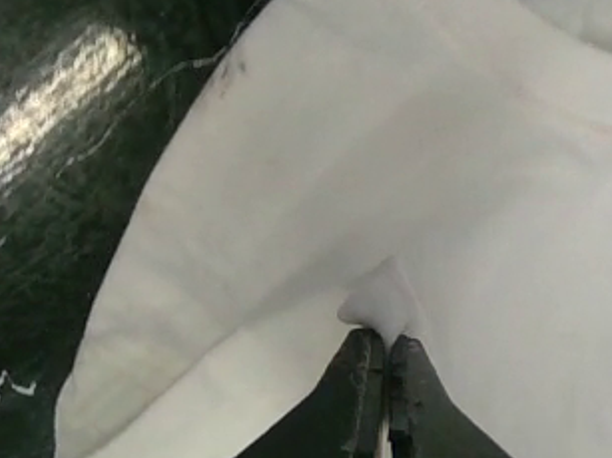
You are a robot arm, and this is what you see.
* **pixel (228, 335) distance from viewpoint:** 0.224 m
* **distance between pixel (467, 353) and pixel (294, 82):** 0.097 m
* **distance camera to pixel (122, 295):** 0.228 m
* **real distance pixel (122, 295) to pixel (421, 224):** 0.088 m
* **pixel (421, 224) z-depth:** 0.226 m
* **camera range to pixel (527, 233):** 0.231 m
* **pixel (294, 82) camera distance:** 0.218 m
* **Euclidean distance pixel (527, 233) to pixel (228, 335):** 0.094 m
